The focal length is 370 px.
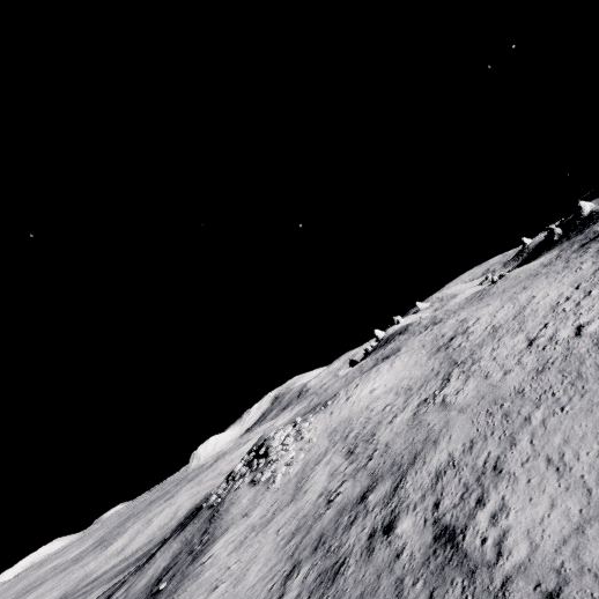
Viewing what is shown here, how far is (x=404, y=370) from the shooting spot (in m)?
35.6

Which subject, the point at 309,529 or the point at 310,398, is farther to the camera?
the point at 310,398

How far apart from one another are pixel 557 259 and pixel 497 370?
2802 centimetres

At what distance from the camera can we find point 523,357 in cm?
2259

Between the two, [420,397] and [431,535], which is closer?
[431,535]

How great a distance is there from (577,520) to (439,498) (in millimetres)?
5817

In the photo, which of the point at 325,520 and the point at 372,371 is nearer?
the point at 325,520

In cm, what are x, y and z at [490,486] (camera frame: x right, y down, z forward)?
(763, 746, 1408)

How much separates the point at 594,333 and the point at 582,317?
3.20 meters

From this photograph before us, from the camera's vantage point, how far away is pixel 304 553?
18.3m

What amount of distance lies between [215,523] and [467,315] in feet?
118

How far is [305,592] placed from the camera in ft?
50.2

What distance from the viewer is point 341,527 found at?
18.2 m

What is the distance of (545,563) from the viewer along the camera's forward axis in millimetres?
9760

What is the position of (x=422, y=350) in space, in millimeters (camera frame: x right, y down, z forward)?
(13202, 5640, 38661)

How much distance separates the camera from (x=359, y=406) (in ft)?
110

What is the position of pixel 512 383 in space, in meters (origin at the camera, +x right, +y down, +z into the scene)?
(12.24, 4.87, 20.50)

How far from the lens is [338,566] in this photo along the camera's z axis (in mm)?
15559

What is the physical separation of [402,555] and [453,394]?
41.9 ft

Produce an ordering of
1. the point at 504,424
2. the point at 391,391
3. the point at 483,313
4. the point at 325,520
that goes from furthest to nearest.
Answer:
1. the point at 483,313
2. the point at 391,391
3. the point at 325,520
4. the point at 504,424

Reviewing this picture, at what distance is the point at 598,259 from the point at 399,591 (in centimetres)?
3171

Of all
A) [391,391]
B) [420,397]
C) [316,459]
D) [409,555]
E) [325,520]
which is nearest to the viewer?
[409,555]

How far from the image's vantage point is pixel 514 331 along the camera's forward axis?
2780 centimetres
